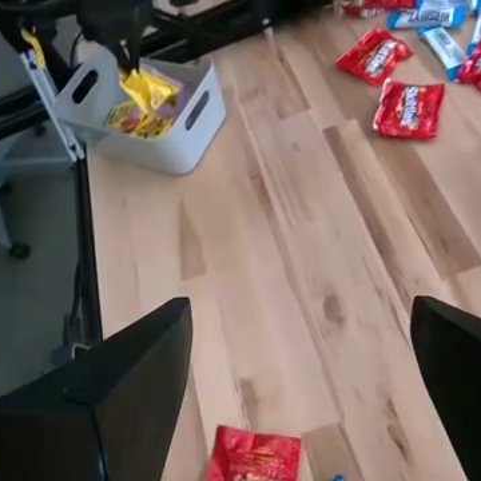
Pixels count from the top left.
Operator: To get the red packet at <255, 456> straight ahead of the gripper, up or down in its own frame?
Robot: down
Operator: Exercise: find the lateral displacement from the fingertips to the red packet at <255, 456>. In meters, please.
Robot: left by 0.020m
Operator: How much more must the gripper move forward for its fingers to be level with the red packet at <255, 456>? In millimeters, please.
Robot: 200mm
